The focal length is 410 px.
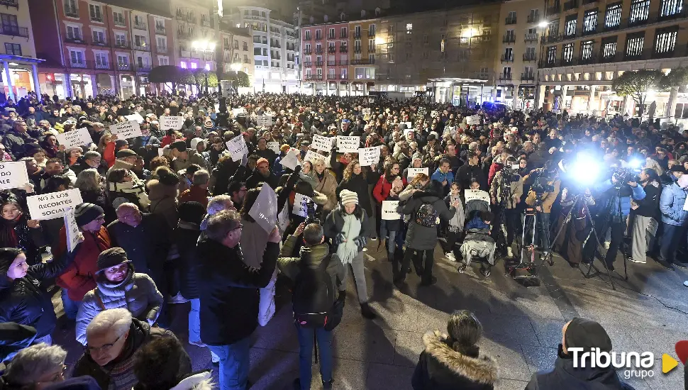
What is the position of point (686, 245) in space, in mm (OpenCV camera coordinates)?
(6531, 966, 7816)

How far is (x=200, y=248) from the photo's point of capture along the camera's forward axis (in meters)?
3.29

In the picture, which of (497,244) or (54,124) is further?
(54,124)

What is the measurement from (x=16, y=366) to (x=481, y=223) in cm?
656

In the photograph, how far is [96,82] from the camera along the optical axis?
4316 cm

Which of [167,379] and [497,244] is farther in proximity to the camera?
[497,244]

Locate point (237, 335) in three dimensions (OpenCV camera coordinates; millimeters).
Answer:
(-898, 1178, 3451)

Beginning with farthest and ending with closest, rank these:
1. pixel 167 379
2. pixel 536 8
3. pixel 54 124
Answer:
1. pixel 536 8
2. pixel 54 124
3. pixel 167 379

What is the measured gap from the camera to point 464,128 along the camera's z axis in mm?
14266

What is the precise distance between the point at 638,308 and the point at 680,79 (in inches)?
984

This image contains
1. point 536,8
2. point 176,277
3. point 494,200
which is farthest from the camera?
point 536,8

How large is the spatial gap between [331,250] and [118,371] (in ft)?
10.3

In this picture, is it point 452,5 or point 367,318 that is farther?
point 452,5

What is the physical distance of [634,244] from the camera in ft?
24.8

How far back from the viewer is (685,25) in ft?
105

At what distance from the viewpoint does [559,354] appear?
270 centimetres

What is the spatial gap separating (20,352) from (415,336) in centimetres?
414

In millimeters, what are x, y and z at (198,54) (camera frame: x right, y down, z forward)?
(-21259, -20532, 60156)

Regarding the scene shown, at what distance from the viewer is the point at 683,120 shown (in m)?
20.4

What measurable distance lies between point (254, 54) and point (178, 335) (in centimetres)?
8131

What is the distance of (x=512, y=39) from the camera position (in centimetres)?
5450

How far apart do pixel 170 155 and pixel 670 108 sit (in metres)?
37.6

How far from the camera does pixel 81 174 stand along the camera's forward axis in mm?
5621
